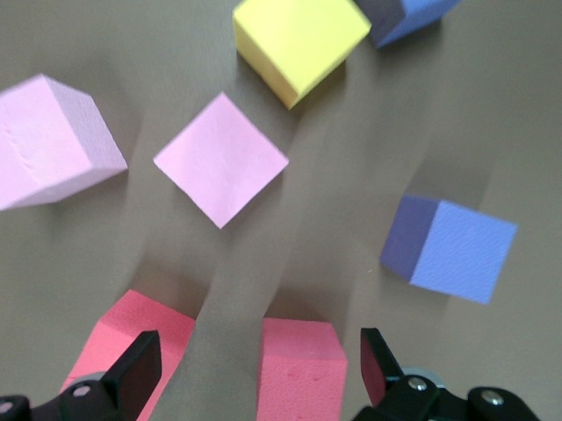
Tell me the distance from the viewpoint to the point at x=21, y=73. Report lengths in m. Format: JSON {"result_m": 0.250}
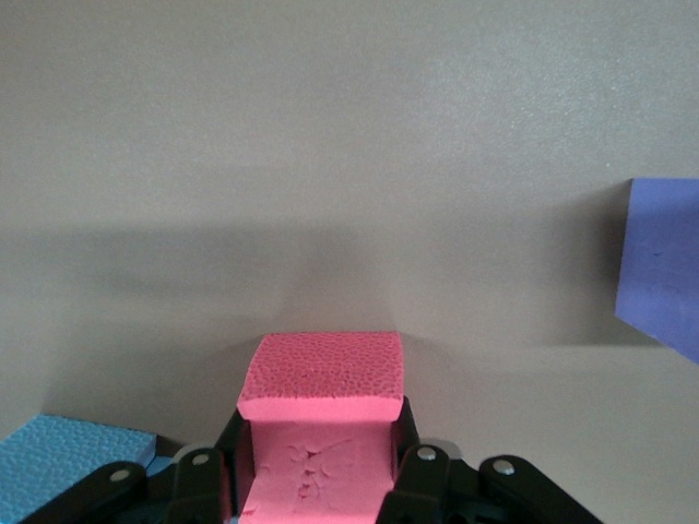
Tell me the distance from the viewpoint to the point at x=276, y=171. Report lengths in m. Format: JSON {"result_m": 0.176}
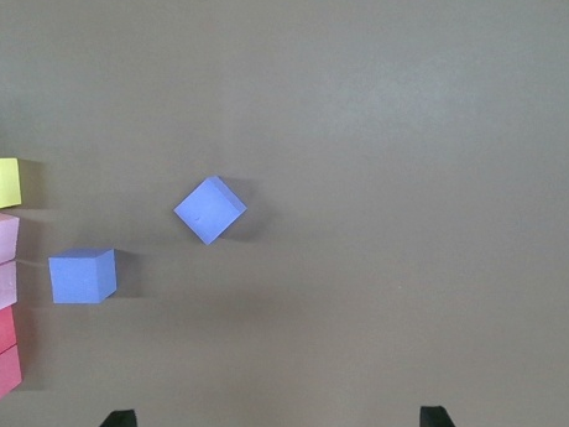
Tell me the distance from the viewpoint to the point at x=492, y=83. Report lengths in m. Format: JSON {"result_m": 0.613}
